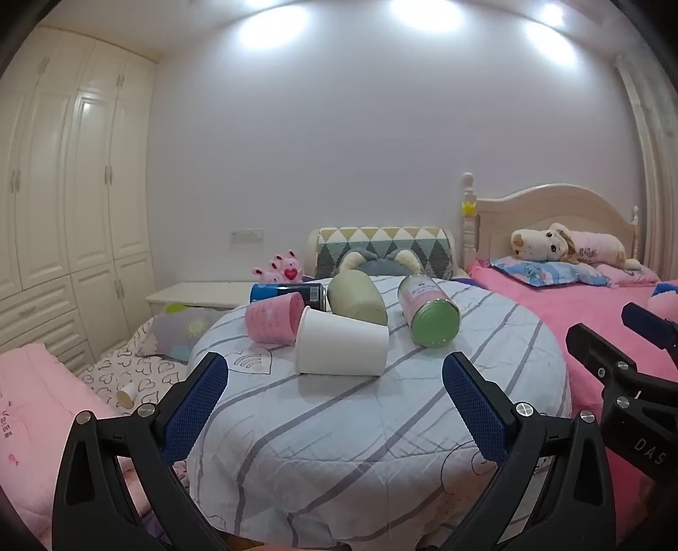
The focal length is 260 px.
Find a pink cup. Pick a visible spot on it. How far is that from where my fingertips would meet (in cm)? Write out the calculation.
Where the fingertips would meet: at (332, 347), depth: about 13.1 cm
Pink cup: at (271, 320), depth: about 31.3 cm
Forward = object depth - fingertip depth = 31.3 - 13.1 = 18.2 cm
Right of the fingertips: about -7.5 cm
Down from the fingertips: about 1.7 cm
Straight-line distance = sqrt(forward^2 + right^2 + down^2) = sqrt(18.2^2 + (-7.5)^2 + 1.7^2) = 19.8 cm
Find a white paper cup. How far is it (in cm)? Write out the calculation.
Pixel: (333, 345)
Edges: (297, 338), (387, 355)
Apparent size = sqrt((387 - 297)^2 + (355 - 338)^2) = 92 px
True size: about 8.7 cm
Distance from the camera = focal length * true size / apparent size = 260 * 8.7 / 92 = 24.6 cm
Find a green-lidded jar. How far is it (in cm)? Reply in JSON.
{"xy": [432, 316], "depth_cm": 30.0}
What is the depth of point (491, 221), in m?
1.24
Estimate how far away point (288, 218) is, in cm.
147.7
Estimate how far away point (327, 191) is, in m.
1.40
